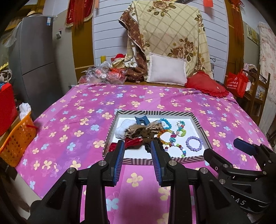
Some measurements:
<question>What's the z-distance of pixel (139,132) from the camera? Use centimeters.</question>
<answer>34.1 cm</answer>
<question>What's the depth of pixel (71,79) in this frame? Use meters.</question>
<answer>1.352 m</answer>
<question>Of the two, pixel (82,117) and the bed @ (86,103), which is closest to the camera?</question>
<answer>pixel (82,117)</answer>
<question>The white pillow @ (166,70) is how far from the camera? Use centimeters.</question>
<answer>96.1 cm</answer>
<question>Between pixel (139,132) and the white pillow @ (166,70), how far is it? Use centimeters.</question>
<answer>84.9 cm</answer>
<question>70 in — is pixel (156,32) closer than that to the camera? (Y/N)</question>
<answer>Y</answer>
